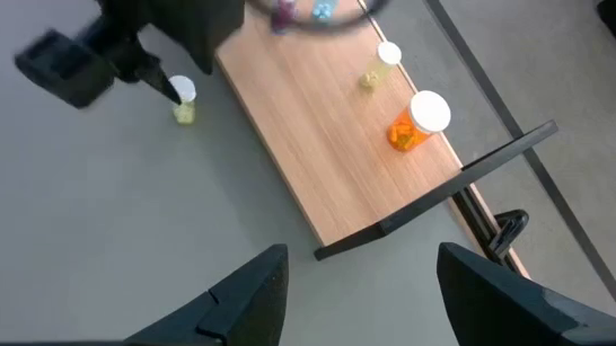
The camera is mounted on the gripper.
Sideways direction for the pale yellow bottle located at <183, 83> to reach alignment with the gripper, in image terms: right.
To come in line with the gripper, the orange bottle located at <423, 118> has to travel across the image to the left.
